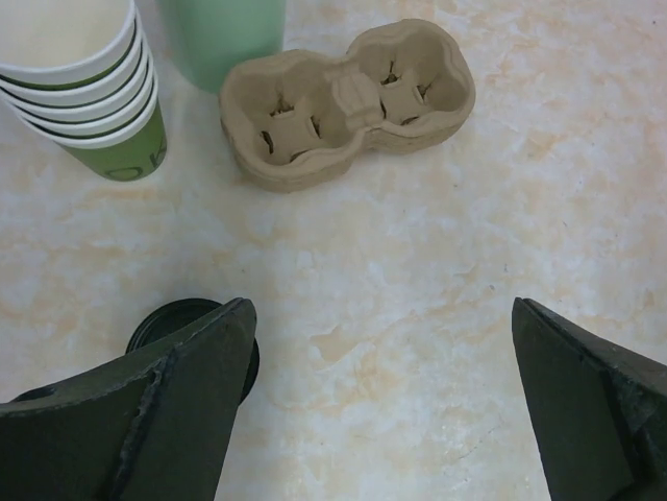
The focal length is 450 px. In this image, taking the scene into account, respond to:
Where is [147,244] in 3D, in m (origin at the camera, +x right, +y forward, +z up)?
(-0.155, 0.398, 0.005)

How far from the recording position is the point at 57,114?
0.27 m

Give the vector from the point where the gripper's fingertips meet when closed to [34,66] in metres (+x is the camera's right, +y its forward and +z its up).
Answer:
(-0.164, 0.091, 0.111)

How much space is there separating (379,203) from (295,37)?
0.633 ft

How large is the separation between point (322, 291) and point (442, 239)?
0.425ft

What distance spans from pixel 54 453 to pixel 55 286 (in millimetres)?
365

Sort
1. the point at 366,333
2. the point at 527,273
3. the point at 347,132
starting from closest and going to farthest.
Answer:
the point at 347,132 < the point at 366,333 < the point at 527,273

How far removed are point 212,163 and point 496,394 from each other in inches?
13.38

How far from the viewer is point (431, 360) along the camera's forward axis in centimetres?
41.0

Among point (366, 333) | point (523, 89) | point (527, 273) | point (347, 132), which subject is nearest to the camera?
point (347, 132)

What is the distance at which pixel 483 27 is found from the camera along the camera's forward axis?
1.656 ft

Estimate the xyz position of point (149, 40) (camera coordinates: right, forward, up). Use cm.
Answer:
(-17.1, 44.1, 19.8)

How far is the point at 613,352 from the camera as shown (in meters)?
0.09

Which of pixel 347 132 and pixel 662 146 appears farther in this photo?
pixel 662 146

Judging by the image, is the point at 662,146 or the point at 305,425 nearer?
the point at 305,425

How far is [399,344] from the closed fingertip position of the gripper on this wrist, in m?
0.27

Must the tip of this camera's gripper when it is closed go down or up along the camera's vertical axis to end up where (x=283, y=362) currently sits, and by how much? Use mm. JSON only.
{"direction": "down", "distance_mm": 76}

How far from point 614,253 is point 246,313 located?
0.46 meters

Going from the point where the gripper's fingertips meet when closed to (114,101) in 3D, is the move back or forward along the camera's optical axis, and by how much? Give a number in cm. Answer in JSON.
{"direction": "forward", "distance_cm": 12.8}

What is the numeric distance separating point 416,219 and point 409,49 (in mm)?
157

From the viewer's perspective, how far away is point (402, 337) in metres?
0.41

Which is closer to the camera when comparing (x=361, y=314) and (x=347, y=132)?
(x=347, y=132)

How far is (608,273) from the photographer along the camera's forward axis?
0.46m

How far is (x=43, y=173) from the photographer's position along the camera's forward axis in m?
0.40

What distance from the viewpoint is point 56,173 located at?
1.315ft

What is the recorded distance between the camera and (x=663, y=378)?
76mm

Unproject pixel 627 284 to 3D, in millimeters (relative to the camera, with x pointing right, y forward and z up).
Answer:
(321, 457, -37)
